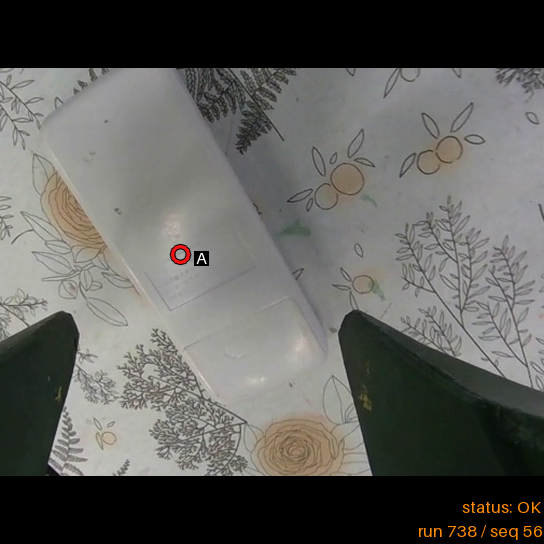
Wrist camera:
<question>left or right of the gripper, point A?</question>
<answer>Relative to my fingers, point A is on my left.</answer>
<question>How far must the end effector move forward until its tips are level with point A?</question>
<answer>Point A lies ahead of the gripper tips, along the gripper axis, by 0.031 meters.</answer>
